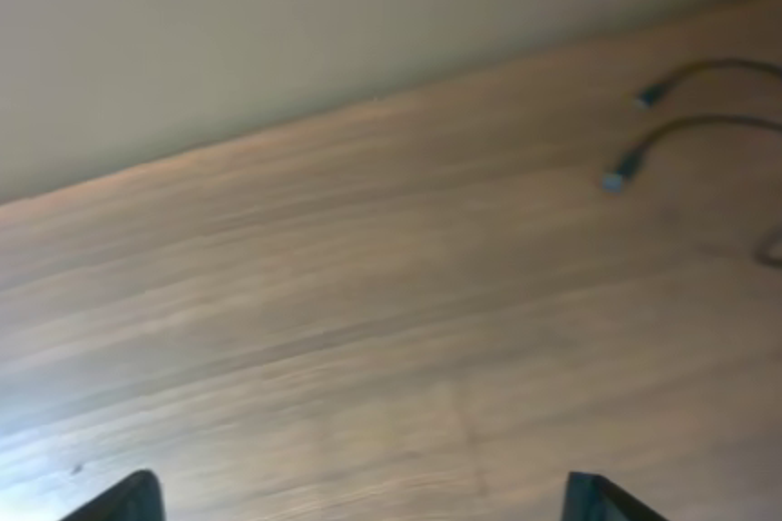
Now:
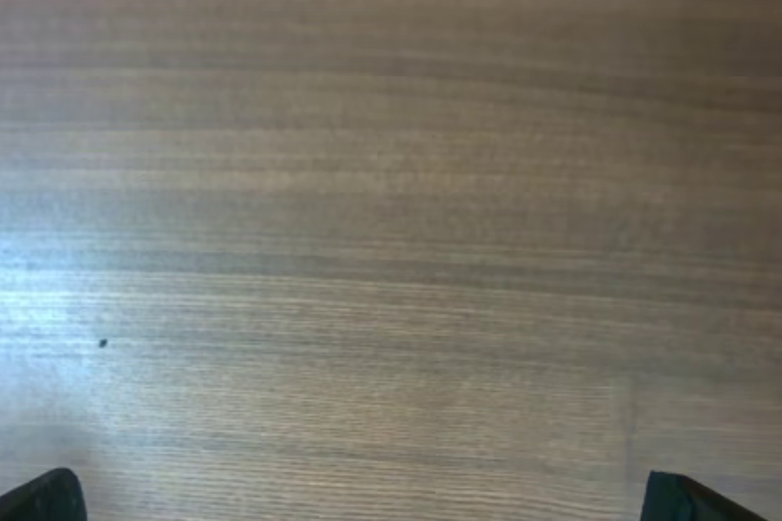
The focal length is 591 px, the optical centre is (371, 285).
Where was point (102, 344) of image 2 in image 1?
[77, 470]
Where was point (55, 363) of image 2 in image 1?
[45, 496]
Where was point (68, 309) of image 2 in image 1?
[45, 454]
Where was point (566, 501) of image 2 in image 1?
[431, 474]
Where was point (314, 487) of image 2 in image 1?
out of view
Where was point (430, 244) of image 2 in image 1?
[292, 329]
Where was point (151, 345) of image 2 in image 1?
[113, 460]
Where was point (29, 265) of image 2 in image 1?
[8, 432]
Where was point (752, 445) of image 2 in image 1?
[543, 393]
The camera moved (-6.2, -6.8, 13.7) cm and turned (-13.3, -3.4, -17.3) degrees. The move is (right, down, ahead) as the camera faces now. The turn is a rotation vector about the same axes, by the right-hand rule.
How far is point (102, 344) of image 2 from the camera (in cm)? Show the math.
In image 1: (77, 470)
Lens distortion: small
Without the rotation = (77, 470) rotated by (13.3, 3.4, 17.3) degrees = (107, 242)
Parallax in y = 242 - 344 = -102 px
Pixels from centre = 242 - 285 = -43 px
Depth = (focal length * move down - pixels from centre * move ahead) / parallax = (591 * (-6.8) - (-43) * 13.7) / (-102) = (-4018.8 - (-589.1)) / (-102) = -3429.7 / (-102) = 33.6 cm
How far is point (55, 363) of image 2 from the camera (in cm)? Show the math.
In image 1: (45, 496)
Lens distortion: small
Without the rotation = (45, 496) rotated by (13.3, 3.4, 17.3) degrees = (75, 256)
Parallax in y = 256 - 363 = -107 px
Pixels from centre = 256 - 285 = -29 px
Depth = (focal length * move down - pixels from centre * move ahead) / parallax = (591 * (-6.8) - (-29) * 13.7) / (-107) = (-4018.8 - (-397.3)) / (-107) = -3621.5 / (-107) = 33.8 cm
